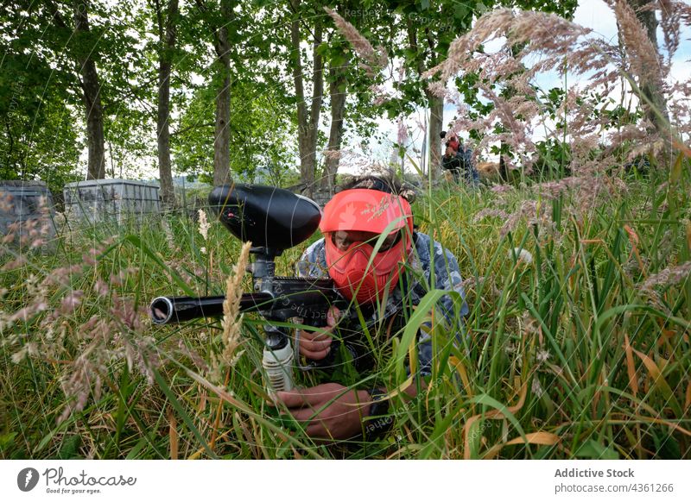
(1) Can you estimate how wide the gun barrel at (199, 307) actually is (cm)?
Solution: 3.2 cm
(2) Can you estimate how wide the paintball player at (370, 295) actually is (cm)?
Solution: 38.5 cm
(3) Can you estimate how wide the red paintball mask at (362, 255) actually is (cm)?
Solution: 19.7 cm
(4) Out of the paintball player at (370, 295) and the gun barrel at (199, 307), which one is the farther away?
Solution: the paintball player
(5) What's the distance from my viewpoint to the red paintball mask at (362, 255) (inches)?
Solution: 43.9 in
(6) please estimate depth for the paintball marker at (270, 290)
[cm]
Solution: 99.2 cm
